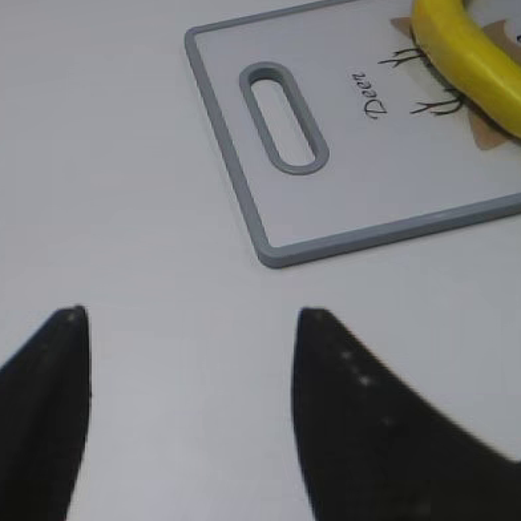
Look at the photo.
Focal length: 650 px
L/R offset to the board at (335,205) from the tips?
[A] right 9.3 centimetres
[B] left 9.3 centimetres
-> A
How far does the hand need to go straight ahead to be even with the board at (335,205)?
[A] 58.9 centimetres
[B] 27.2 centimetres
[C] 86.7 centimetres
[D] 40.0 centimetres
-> B
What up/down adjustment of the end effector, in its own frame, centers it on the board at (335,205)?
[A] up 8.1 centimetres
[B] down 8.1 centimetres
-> B
